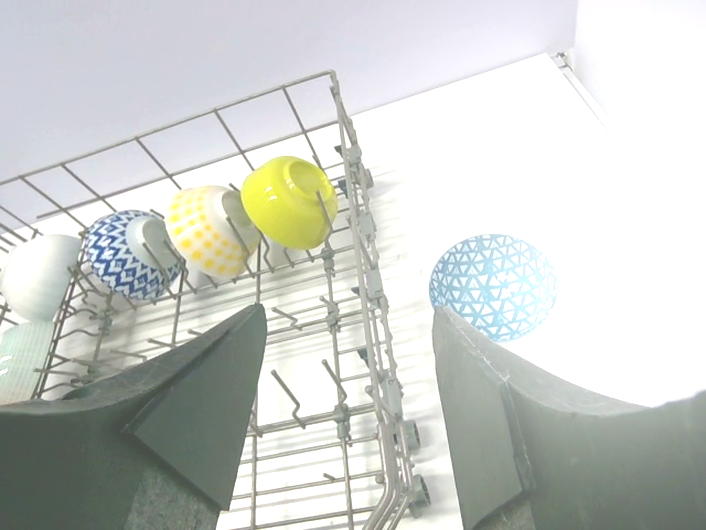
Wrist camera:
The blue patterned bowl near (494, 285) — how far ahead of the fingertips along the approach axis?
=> Around 193 millimeters forward.
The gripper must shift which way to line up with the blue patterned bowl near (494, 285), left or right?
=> From what I can see, right.
